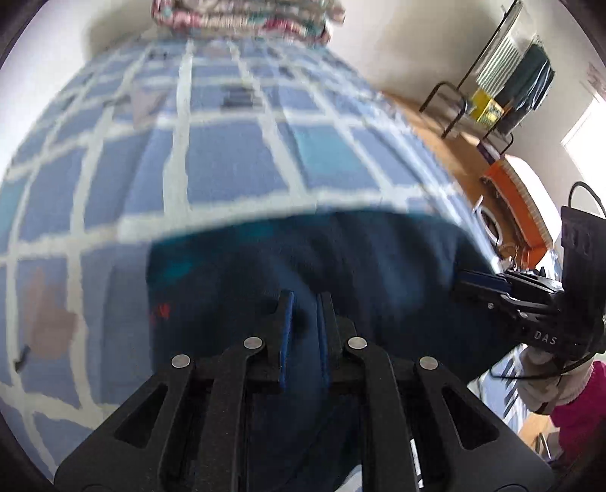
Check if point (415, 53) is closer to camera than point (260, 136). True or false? false
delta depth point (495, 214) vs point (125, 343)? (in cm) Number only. 95.3
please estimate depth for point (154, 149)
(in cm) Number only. 25.9
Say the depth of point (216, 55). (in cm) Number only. 47.3
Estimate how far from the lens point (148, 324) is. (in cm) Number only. 16.7
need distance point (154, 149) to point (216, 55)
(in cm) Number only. 45.7
